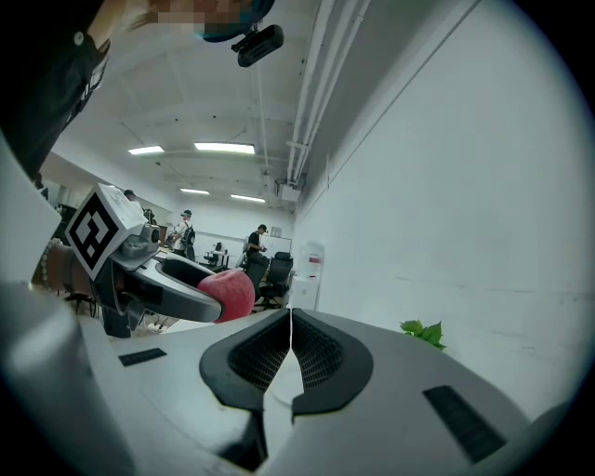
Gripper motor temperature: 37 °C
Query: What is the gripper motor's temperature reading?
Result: 37 °C
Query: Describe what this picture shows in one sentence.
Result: A fisheye view from a gripper with black textured fingers shows another gripper holding a round red object on the left, in a white room with people and office chairs in the background.
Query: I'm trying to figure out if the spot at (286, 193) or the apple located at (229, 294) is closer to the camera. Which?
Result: apple located at (229, 294)
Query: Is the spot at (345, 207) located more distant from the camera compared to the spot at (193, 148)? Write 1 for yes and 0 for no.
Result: 0
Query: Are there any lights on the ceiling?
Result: Yes, several bright light panels are on the ceiling.
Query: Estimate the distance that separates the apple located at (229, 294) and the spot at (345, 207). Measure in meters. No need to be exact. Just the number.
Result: 1.3
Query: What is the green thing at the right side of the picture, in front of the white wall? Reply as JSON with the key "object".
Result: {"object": "plant leaves"}
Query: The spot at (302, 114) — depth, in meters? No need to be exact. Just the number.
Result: 1.4
